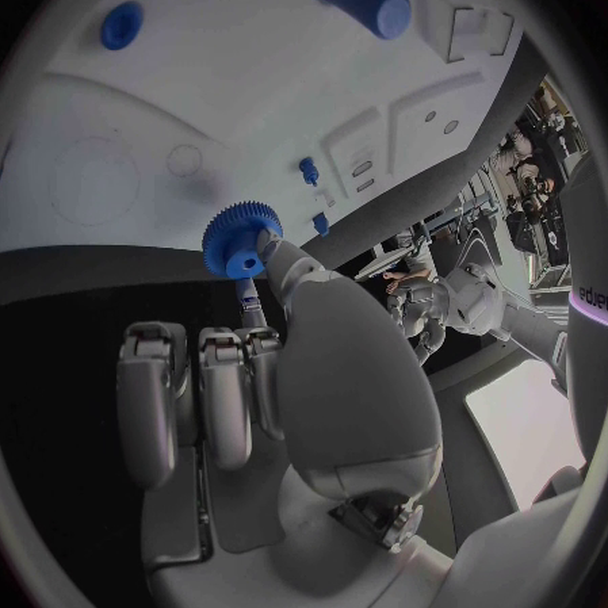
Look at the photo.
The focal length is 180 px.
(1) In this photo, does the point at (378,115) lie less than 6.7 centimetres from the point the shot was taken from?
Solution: no
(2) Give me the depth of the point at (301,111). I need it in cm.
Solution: about 9.8 centimetres
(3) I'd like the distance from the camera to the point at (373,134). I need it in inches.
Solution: about 5.2 inches
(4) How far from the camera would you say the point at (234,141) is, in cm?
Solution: about 9.7 centimetres
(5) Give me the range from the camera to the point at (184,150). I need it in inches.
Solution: about 3.3 inches
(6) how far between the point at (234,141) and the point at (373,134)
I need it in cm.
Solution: about 11.9 centimetres
